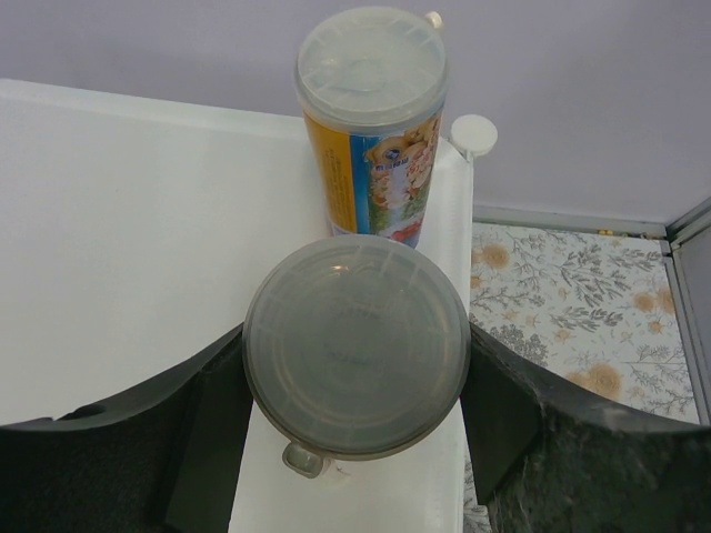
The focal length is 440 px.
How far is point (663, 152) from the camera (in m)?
0.546
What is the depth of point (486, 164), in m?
0.596
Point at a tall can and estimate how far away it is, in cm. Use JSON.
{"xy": [371, 63], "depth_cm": 17.5}
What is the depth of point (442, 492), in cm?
23.2
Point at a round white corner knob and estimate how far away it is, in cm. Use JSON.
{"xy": [474, 133], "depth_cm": 32.7}
